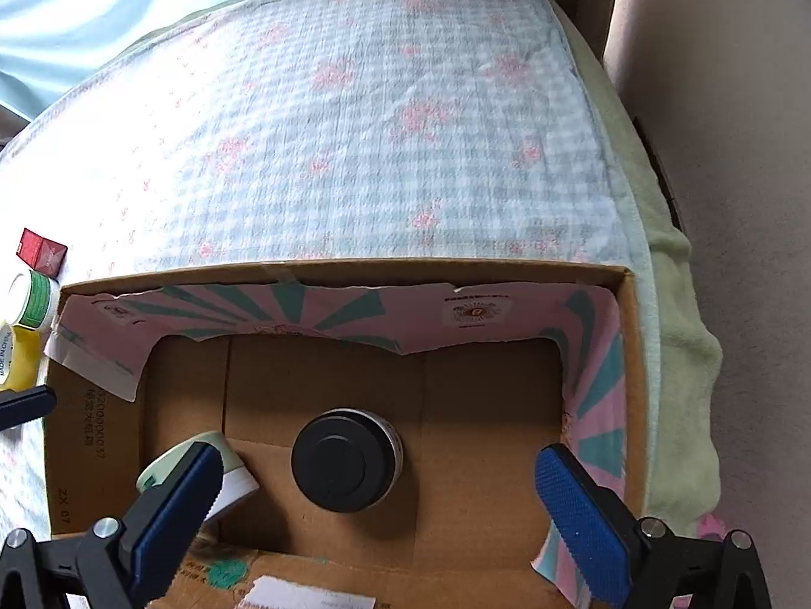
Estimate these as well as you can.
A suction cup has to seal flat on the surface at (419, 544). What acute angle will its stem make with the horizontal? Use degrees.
86

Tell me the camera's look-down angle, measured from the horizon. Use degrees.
73

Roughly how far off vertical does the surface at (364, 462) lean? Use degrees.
86

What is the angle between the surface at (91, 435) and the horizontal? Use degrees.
82

